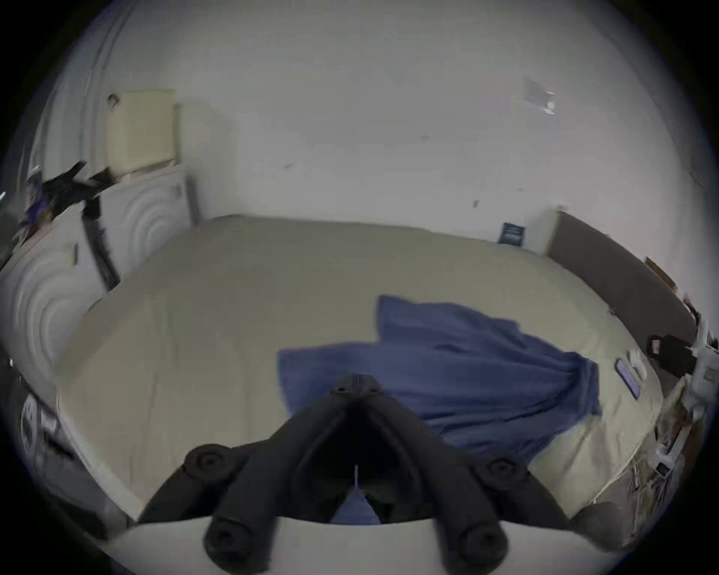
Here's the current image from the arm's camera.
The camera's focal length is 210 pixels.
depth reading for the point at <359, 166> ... 90.3 cm.
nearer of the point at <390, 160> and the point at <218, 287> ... The point at <218, 287>.
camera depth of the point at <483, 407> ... 24.6 cm.
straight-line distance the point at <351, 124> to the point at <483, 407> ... 110.4 cm.
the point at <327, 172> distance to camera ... 92.3 cm.
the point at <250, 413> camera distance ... 24.2 cm.
